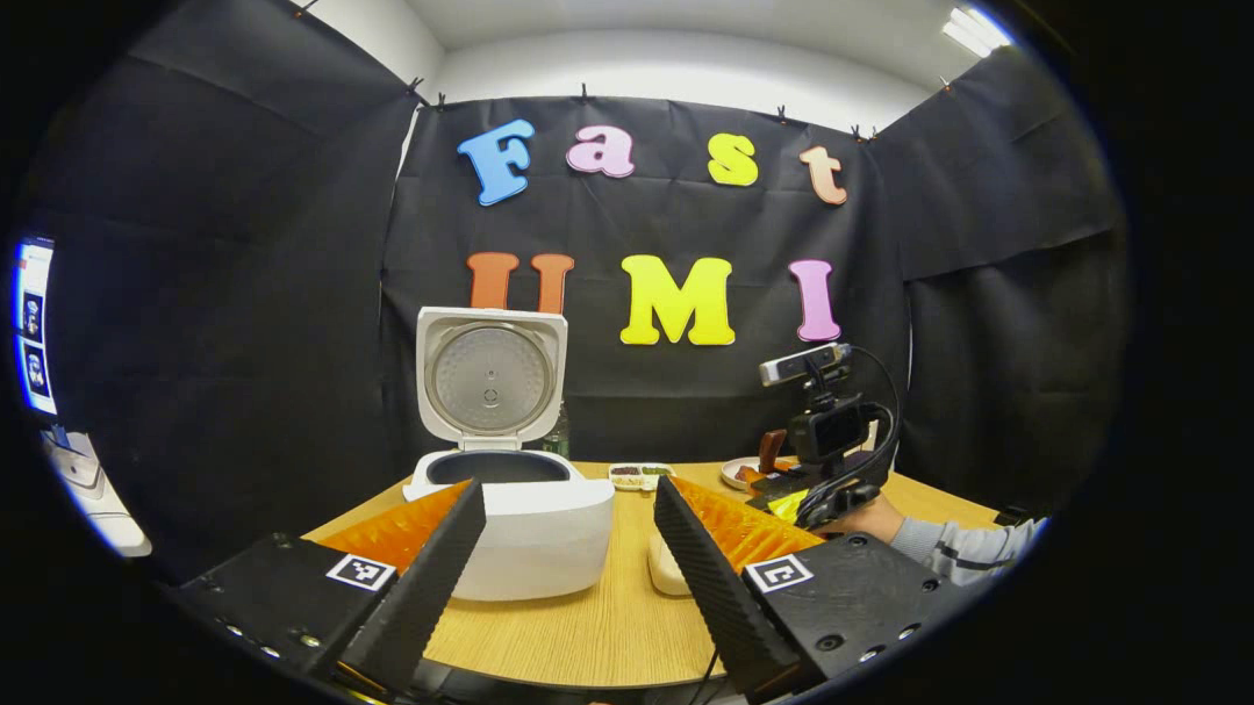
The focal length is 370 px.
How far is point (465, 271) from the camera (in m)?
1.189
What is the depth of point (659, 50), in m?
1.390
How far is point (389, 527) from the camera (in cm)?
9.2
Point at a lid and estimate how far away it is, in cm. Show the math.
Pixel: (491, 352)
Edge pixels: (417, 378), (563, 378)
Size in the image = 563 - 417 = 146 px
Physical size ≈ 22.3 cm
Depth = focal length * physical size / size in the image = 370 * 22.3 / 146 = 56.5 cm
